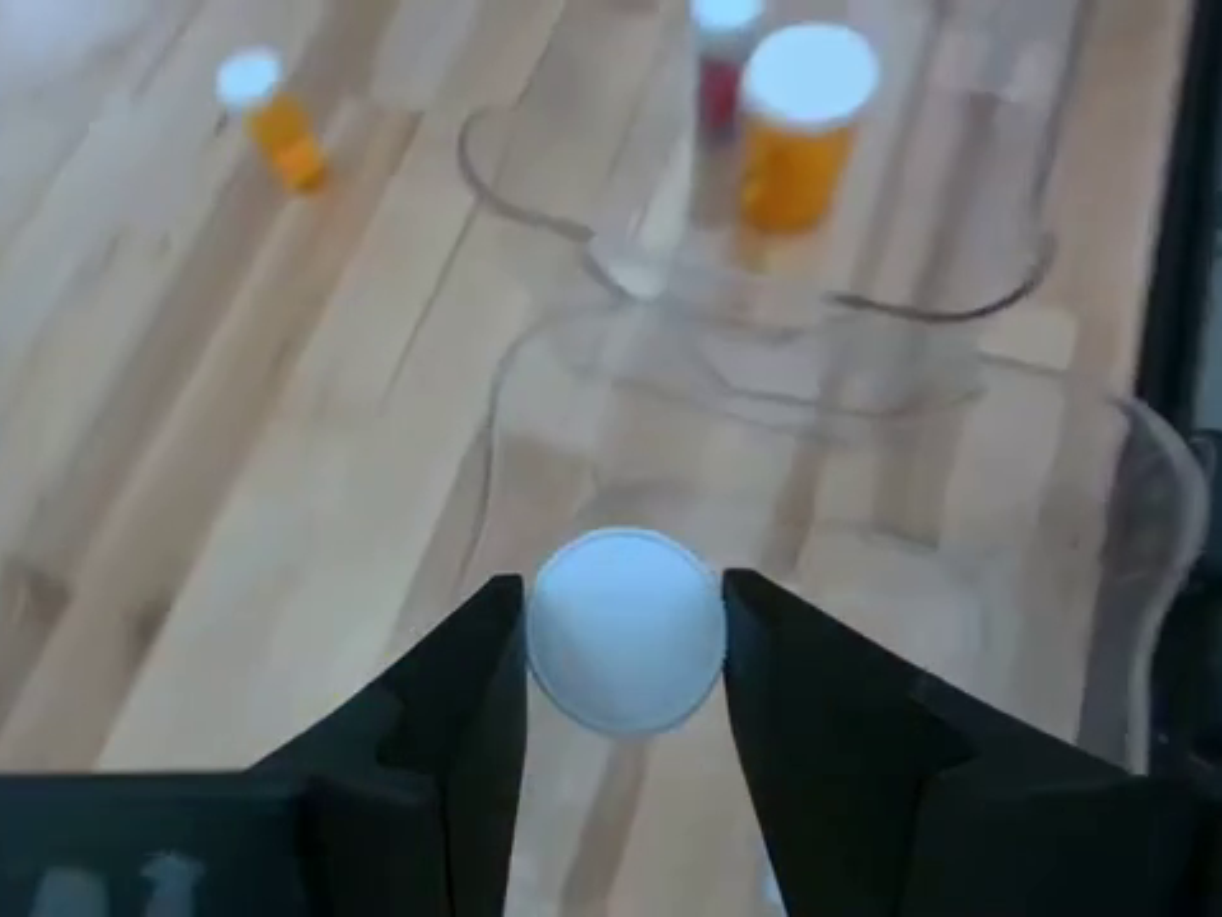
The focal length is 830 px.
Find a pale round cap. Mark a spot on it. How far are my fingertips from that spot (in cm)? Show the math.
Where the fingertips would meet: at (621, 611), depth ≈ 11.0 cm
Pale round cap: at (250, 72), depth ≈ 33.8 cm
Ahead = object depth - fingertip depth = 33.8 - 11.0 = 22.8 cm
Right of the fingertips ≈ -13.1 cm
Down from the fingertips ≈ -18.2 cm
Distance = √(ahead² + right² + down²) = √(22.8² + (-13.1)² + (-18.2)²) = 32.0 cm
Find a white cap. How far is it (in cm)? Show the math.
Pixel: (625, 607)
Edge pixels: (625, 528), (625, 732)
Span in the image = 732 - 528 = 204 px
True span ≈ 2.5 cm
Depth = focal length · true span / span in the image = 830 · 2.5 / 204 = 10.2 cm
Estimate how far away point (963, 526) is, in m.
0.30
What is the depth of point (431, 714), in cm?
6.8
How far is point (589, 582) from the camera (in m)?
0.10
